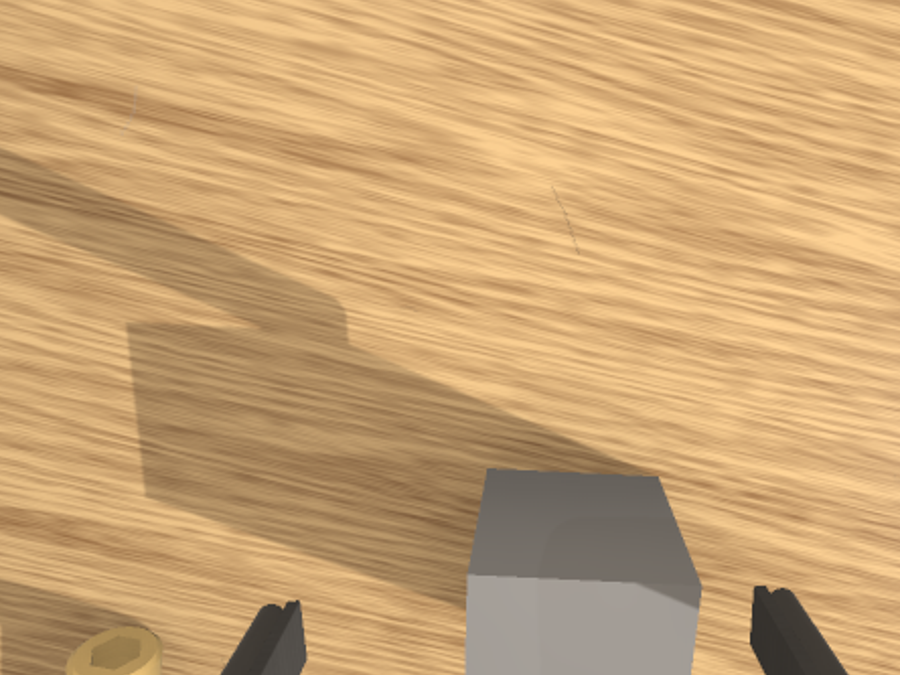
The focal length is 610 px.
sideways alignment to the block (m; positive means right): +0.008
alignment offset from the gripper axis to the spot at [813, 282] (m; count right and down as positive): (+0.061, -0.048)
